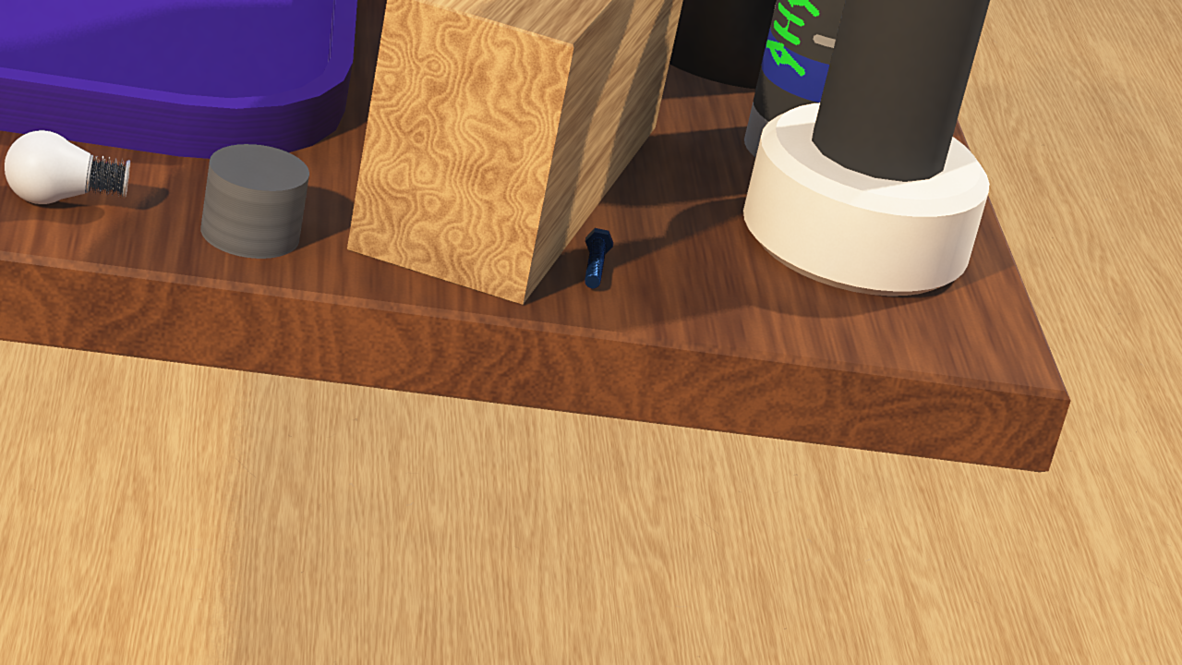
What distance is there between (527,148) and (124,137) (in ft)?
0.469

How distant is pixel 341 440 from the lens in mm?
2132

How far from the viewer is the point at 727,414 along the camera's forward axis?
85.1 cm

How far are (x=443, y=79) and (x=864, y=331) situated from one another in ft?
0.513

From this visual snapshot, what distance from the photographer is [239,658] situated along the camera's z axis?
6.143ft

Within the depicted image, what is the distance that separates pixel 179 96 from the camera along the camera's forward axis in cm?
87.8

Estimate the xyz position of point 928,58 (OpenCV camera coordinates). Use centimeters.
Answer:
(10.4, -8.5, 86.2)

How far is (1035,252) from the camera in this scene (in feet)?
8.676

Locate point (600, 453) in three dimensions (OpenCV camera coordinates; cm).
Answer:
(0.8, 9.4, 218.5)

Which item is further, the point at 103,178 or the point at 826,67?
the point at 826,67

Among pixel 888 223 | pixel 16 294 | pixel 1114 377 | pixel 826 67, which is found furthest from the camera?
pixel 1114 377

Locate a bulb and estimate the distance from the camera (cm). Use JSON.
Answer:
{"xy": [59, 169], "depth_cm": 82.7}

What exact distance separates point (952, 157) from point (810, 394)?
10.7 cm

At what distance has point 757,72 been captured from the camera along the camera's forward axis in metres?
1.010

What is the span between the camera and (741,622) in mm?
2018

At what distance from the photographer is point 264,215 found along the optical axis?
828 millimetres

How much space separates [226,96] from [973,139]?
6.561 ft

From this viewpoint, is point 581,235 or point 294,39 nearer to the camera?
point 581,235
